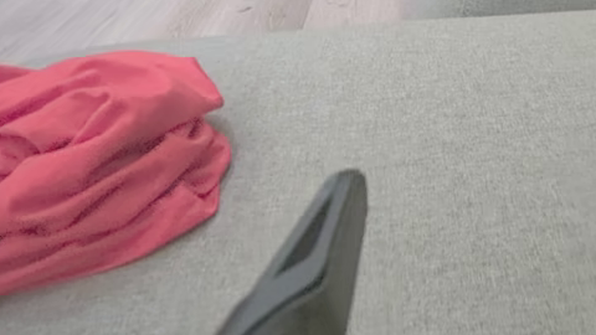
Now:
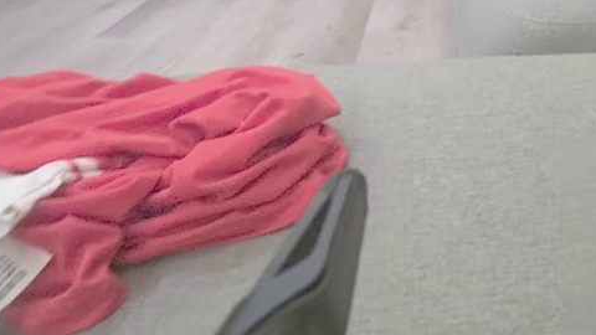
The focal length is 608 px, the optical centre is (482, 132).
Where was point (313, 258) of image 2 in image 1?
on the gripper
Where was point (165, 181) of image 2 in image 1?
out of view
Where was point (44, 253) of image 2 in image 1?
out of view
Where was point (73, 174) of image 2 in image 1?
out of view
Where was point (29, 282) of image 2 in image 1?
out of view
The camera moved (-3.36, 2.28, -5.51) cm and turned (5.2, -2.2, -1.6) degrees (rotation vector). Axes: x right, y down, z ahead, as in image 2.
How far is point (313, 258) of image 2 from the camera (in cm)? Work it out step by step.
Match in image 1: it moves with the camera, so can't triangulate
Estimated depth ≈ 8.2 cm
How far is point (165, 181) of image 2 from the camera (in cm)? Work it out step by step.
Match in image 1: out of view, so can't triangulate
Estimated depth ≈ 28.8 cm
